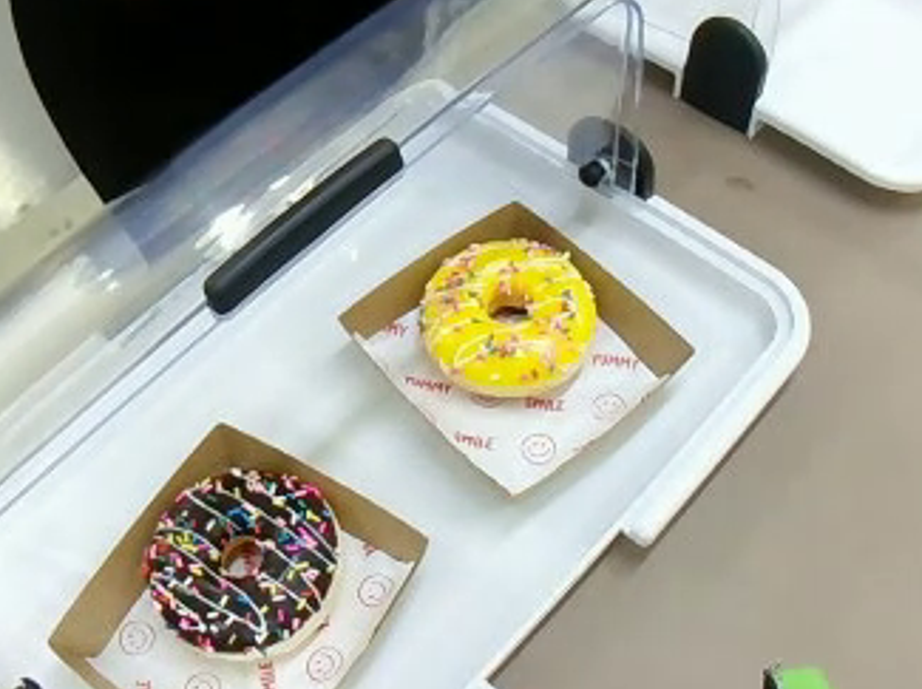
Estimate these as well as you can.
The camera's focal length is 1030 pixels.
**Question:** Starting from the centre of the picture, which direction leads away from the sprinkled chocolate donut at pixel (x=245, y=542), left or right?
A) right
B) left
**Answer:** A)

**Question:** Scanning the photo from the right edge inward, does the yellow donut at pixel (x=509, y=316) show up later than the sprinkled chocolate donut at pixel (x=245, y=542)?
A) no
B) yes
**Answer:** A)

